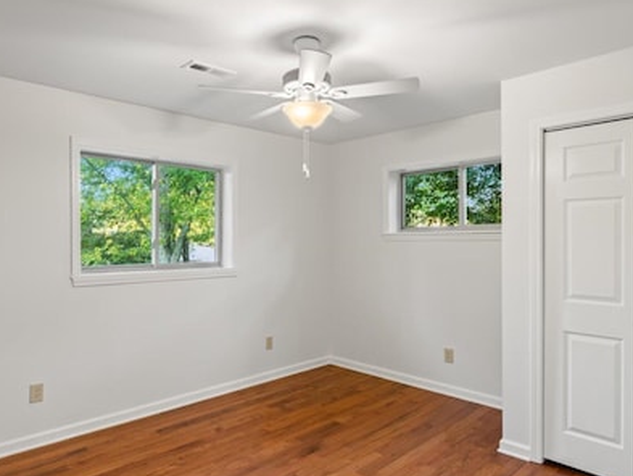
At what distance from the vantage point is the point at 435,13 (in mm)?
2139

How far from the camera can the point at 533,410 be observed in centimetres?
291

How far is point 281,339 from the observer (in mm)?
4497

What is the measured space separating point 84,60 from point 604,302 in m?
3.21

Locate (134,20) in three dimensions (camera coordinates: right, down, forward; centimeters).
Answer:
(-84, -100, 213)

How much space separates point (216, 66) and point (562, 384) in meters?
2.73

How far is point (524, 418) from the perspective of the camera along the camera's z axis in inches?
117

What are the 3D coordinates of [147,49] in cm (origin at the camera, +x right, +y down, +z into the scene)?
(-90, -100, 245)

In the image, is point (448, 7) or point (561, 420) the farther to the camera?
point (561, 420)

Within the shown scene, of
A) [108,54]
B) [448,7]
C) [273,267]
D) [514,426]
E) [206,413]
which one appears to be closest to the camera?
[448,7]

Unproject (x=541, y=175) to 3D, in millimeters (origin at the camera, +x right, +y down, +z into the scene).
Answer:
(1331, -372, 2889)

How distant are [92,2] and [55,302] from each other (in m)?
1.96

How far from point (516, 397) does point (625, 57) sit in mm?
2028

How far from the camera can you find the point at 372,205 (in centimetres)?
463

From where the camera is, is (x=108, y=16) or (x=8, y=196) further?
(x=8, y=196)

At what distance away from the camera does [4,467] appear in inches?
104

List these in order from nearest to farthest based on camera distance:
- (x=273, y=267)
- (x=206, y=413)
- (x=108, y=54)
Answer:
(x=108, y=54), (x=206, y=413), (x=273, y=267)

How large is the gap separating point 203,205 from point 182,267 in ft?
1.89

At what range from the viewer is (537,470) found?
279 cm

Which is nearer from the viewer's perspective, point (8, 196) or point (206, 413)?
point (8, 196)

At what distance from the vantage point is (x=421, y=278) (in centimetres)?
427

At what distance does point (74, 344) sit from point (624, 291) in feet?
11.1

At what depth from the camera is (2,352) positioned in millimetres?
2801
